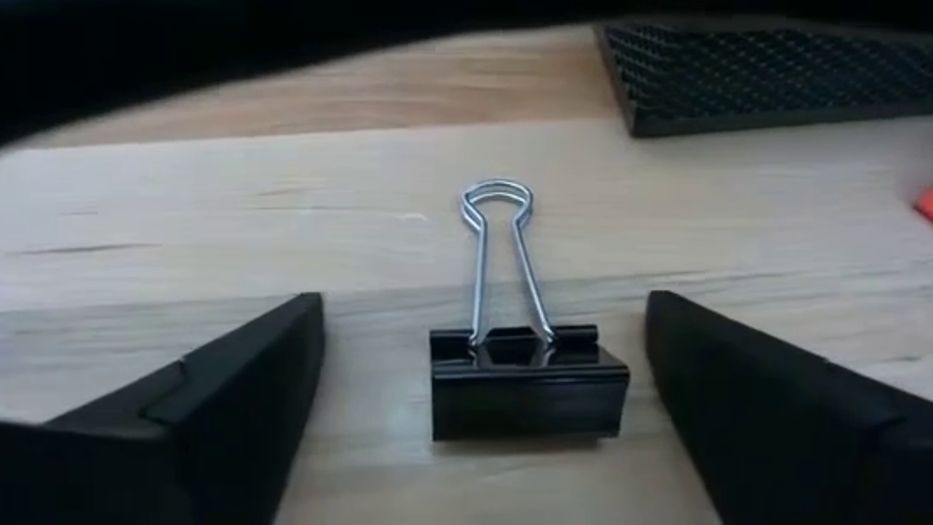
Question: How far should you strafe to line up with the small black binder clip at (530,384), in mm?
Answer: Right 4 mm

